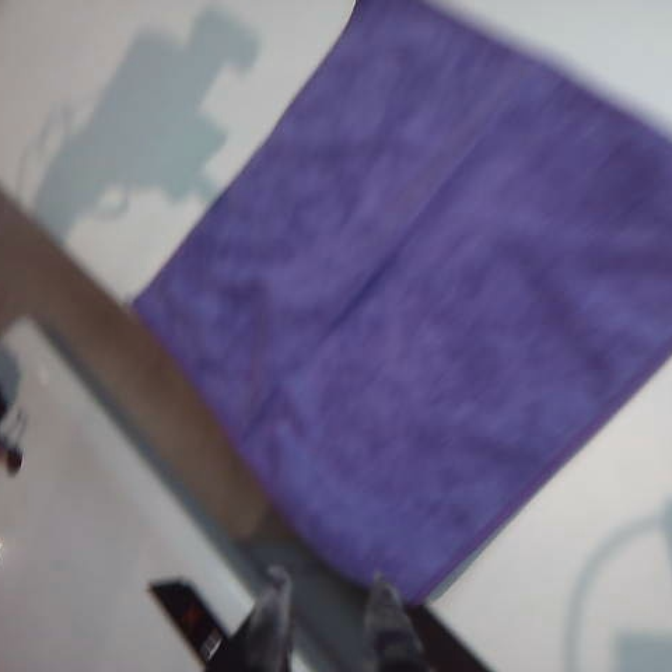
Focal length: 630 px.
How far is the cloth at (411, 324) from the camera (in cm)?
35.4
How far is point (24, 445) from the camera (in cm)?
49.8
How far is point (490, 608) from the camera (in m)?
0.31
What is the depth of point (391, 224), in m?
0.39
